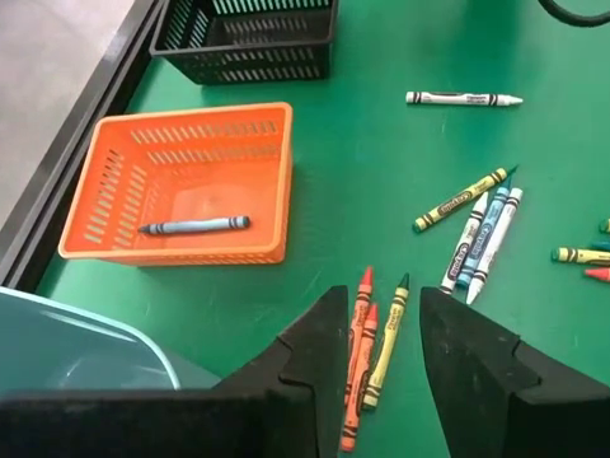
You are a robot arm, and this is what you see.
Less than 60 cm between the lens and the grey-blue crayon at (195, 225)? (Y/N) -> Y
As seen in the photo, which lies farther from the camera: the spot at (587, 277) or the orange tray at (130, 167)? -> the orange tray at (130, 167)
Which is nearer in depth, the spot at (55, 274) or the yellow crayon at (386, 346)? -> the yellow crayon at (386, 346)
Need depth of the spot at (126, 70) from the camera. -> 41.1 cm
Where along the depth axis is the spot at (3, 335), counting from the camera? -> 26.4 cm
